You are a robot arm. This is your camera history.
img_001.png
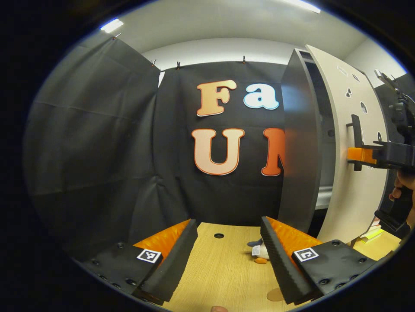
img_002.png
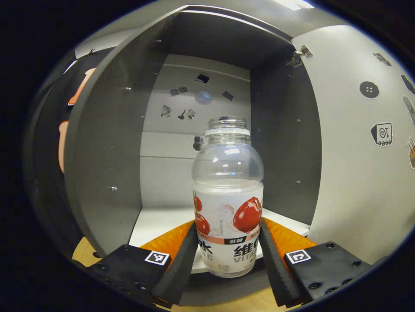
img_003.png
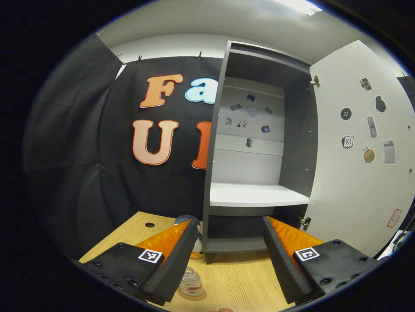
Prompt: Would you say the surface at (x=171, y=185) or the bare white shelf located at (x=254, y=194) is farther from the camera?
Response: surface at (x=171, y=185)

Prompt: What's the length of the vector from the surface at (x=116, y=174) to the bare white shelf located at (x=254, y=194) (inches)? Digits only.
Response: 33.9

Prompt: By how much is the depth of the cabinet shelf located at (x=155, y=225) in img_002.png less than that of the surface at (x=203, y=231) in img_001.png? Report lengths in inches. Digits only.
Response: 17.2

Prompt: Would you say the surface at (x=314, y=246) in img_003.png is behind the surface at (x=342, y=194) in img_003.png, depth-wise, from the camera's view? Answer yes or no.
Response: no

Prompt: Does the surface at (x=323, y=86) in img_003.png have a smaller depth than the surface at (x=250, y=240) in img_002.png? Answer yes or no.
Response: no

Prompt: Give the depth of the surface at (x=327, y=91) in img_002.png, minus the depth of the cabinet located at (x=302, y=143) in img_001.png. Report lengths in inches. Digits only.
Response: -8.7

